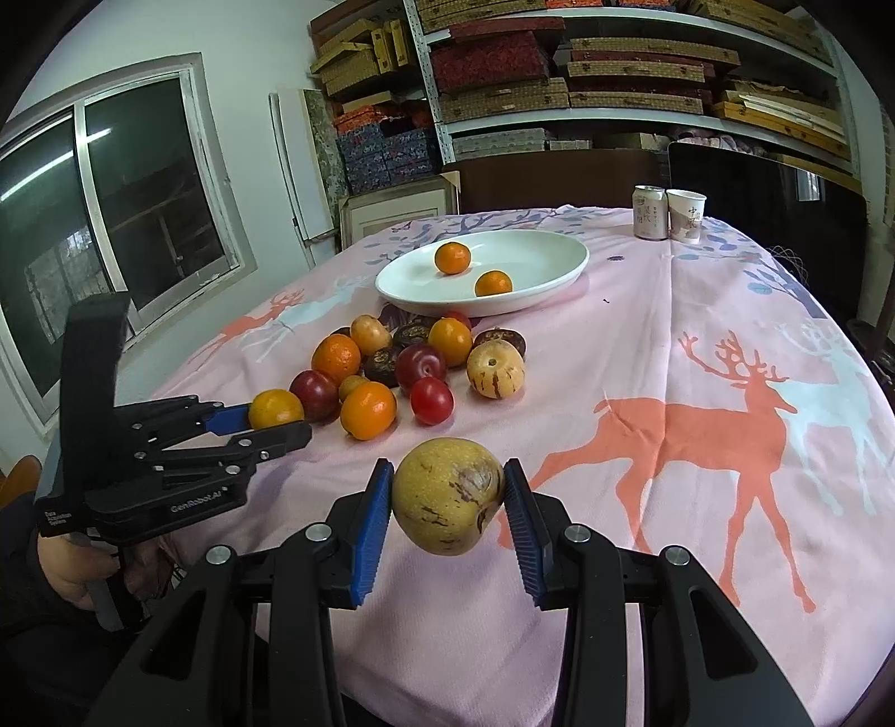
So how far away from us is the paper cup in this picture?
Answer: About 39.8 cm from the camera.
So how far away from us is the small orange at (371,407) in this picture?
Answer: About 21.9 cm from the camera.
So how far away from us is the can in this picture?
Answer: About 43.6 cm from the camera.
So how far away from us is the pale speckled fruit at (448,483) in this picture?
Answer: About 10.4 cm from the camera.
So how far away from us is the white plate in this picture?
Answer: About 41.0 cm from the camera.
How much jaw opening does the pale speckled fruit at (448,483) require?
Answer: It measures about 3.5 cm.
